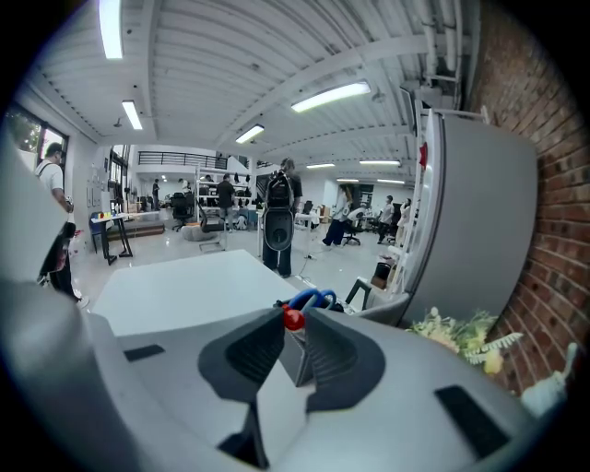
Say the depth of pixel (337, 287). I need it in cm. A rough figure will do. Approx. 179 cm.
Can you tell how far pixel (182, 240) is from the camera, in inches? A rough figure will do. Approx. 110 in.
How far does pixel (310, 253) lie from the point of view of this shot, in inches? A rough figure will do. Approx. 113 in.
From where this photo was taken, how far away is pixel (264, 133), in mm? Approx. 3333 mm.
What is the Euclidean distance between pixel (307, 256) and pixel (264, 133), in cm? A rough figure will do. Approx. 357 cm.
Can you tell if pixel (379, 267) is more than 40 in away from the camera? Yes.
